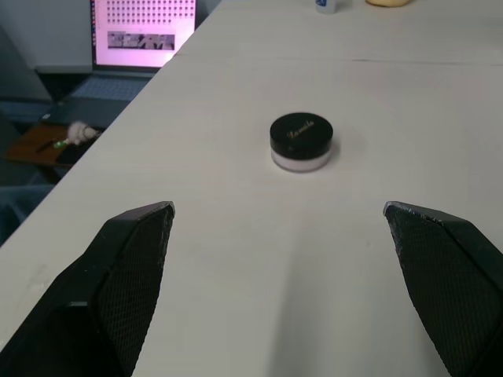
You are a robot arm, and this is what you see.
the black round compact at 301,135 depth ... 26.8 cm
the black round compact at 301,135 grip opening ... 5.1 cm
